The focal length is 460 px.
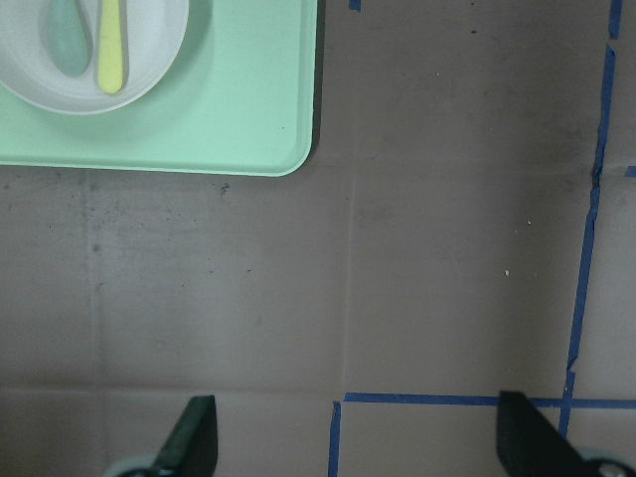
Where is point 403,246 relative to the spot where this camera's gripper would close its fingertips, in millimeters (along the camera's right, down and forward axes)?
(70, -51, 290)

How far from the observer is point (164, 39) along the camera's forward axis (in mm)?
414

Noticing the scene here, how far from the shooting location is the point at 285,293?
457 mm

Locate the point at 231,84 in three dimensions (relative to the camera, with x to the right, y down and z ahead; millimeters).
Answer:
(-81, -142, 423)

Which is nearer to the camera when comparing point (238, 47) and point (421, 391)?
point (238, 47)

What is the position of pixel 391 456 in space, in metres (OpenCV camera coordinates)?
(0.076, 0.230, 0.489)

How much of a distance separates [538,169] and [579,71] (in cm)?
9.5

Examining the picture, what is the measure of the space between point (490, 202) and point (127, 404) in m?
0.418

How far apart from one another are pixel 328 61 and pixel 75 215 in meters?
0.280

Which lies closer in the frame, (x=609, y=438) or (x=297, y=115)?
(x=297, y=115)

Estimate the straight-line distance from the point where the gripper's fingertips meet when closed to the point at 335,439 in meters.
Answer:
0.359

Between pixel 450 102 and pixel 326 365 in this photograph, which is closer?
pixel 450 102

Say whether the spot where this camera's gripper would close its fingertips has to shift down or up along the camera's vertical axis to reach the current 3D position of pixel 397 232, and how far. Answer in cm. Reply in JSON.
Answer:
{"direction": "up", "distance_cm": 6.6}

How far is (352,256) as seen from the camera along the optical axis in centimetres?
45.1

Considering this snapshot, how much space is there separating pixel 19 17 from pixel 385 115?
34.1 centimetres

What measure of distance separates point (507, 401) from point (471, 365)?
356 millimetres

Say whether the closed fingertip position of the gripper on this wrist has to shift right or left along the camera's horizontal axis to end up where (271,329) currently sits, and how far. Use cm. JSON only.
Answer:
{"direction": "left", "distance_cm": 6.0}

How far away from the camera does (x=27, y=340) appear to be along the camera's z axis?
1.519 ft

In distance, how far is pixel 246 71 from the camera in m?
0.421

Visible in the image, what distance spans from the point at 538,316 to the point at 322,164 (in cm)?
26.4

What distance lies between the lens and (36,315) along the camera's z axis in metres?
0.459

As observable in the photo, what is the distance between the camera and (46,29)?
0.412m

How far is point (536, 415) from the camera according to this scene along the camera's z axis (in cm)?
12.6

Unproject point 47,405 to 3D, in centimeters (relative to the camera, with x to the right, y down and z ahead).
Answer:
(-28.2, 17.2, 47.5)

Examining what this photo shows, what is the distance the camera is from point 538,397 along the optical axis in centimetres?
47.9
